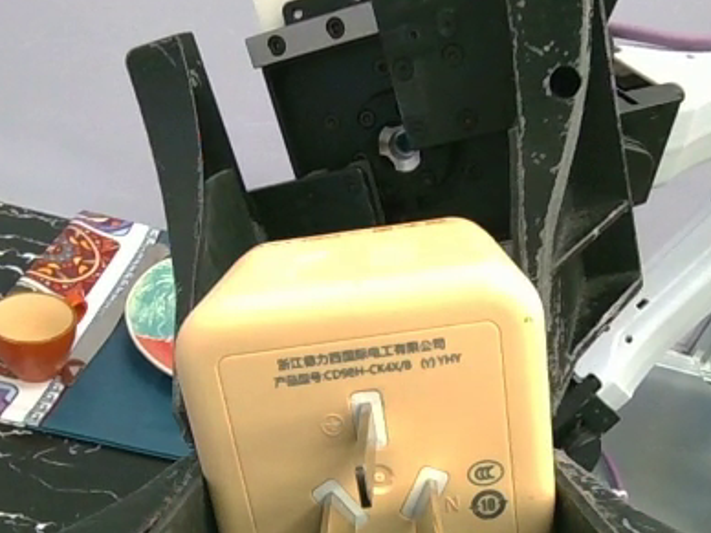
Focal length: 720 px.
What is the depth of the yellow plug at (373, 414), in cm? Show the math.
Actual size ≈ 5.6 cm
Opposite edges: (194, 437), (549, 392)
Size in the image = √((549 − 194)² + (437 − 392)²) = 358 px
Distance = focal length × actual size ÷ size in the image = 720 × 5.6 ÷ 358 = 11.3 cm
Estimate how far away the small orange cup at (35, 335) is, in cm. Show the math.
Actual size ≈ 7.2 cm
Opposite edges: (35, 292), (35, 381)
Size in the image = 381 − 292 = 89 px
Distance = focal length × actual size ÷ size in the image = 720 × 7.2 ÷ 89 = 58.2 cm
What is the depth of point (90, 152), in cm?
77.1
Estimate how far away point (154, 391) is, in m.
0.60
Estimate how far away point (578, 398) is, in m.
0.49
